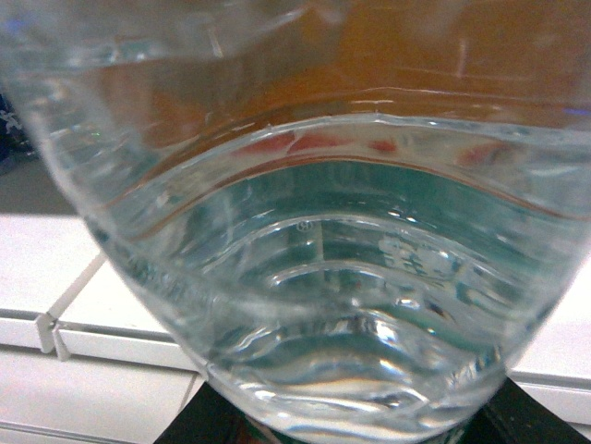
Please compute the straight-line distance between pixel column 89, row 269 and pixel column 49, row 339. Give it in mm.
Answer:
About 73mm.
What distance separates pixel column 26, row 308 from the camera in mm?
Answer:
About 330mm.
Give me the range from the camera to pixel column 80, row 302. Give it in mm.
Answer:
About 342mm.
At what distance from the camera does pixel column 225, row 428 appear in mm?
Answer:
About 61mm.
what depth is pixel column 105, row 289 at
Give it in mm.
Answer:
About 352mm.
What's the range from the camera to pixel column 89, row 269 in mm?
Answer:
About 370mm.
